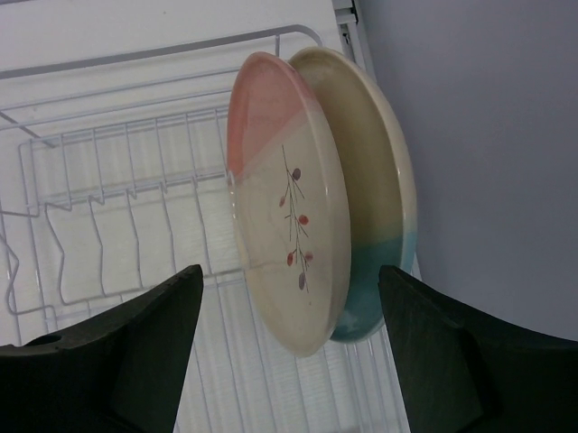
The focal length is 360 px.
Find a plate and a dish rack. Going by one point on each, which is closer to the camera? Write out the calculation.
Plate: pixel (298, 151), depth ≈ 19.6 cm
Dish rack: pixel (115, 191), depth ≈ 35.9 cm
Depths: 19.6 < 35.9
Closer to the camera: plate
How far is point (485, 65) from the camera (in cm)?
25.0
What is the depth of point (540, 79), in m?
0.21
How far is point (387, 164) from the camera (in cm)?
18.0
